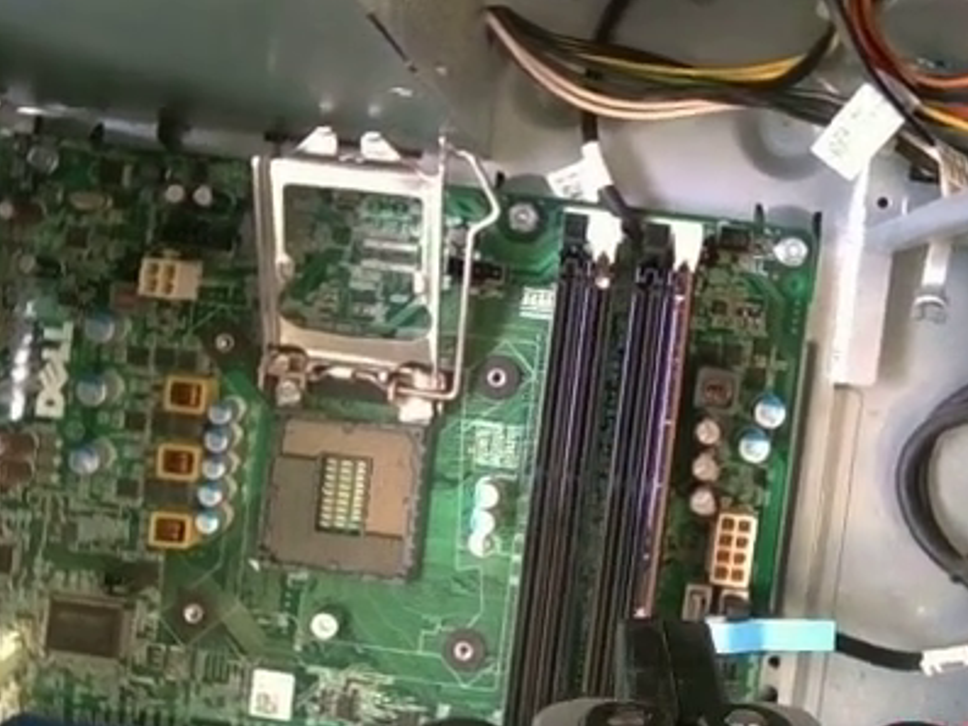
is the open processor socket thinner than 8 centimetres across
(yes/no) yes
